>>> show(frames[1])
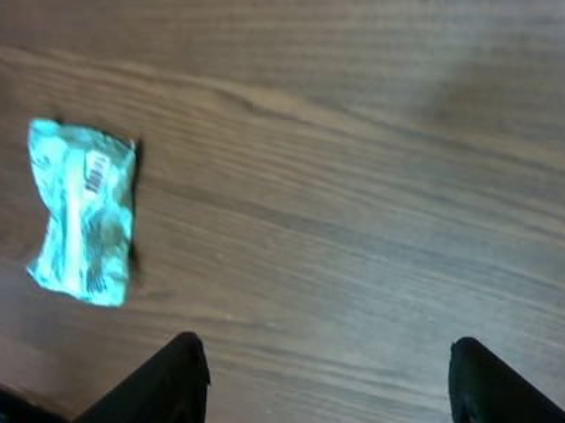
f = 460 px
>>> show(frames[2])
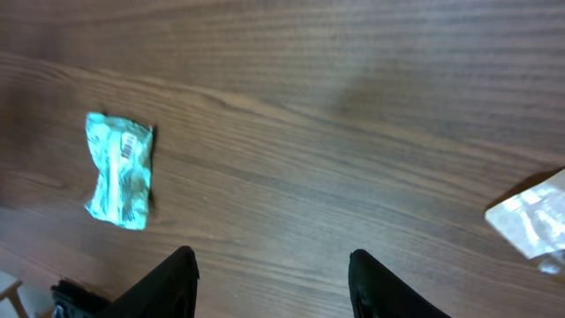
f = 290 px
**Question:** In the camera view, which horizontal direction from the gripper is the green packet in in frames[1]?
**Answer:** Left

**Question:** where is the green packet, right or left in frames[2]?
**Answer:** Left

